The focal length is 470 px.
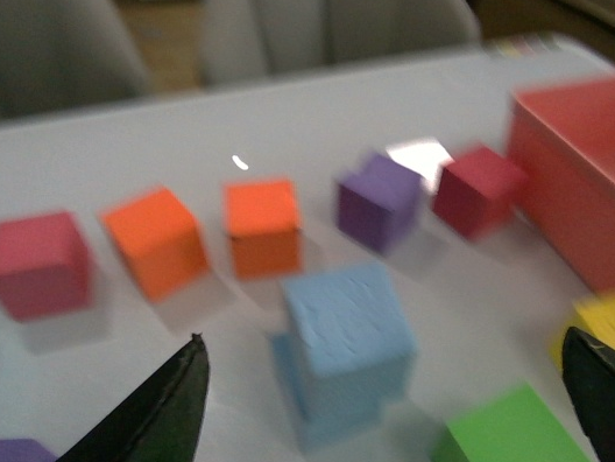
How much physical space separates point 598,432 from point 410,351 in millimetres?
166

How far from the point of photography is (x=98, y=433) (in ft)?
0.24

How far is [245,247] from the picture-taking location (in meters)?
0.37

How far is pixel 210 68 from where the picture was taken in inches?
27.75

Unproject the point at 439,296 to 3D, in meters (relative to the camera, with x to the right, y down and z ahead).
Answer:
(0.112, 0.056, 0.388)

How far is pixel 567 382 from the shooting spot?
9.5 cm

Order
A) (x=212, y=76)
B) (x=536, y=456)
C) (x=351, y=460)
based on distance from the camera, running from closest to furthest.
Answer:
(x=536, y=456)
(x=351, y=460)
(x=212, y=76)

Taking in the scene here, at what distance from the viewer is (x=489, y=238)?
43.1 cm

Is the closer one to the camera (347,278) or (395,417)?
(347,278)

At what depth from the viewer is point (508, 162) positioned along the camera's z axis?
0.43 m

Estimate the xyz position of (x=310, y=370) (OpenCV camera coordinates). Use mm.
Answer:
(2, 75, 249)

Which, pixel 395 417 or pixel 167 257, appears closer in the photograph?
pixel 395 417

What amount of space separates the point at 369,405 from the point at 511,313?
0.16 m

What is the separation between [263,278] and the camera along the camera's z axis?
0.40 meters

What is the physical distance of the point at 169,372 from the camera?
0.09 meters

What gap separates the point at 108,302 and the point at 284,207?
164mm

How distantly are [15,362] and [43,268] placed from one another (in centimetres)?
7.1

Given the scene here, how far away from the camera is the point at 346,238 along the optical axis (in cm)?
43.0

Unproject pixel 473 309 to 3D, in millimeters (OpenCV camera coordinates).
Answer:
(138, 65, 379)

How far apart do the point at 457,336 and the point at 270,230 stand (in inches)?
6.66

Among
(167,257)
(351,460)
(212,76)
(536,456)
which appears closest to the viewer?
(536,456)

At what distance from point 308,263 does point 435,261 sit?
0.11m

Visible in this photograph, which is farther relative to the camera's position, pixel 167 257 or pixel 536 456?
pixel 167 257
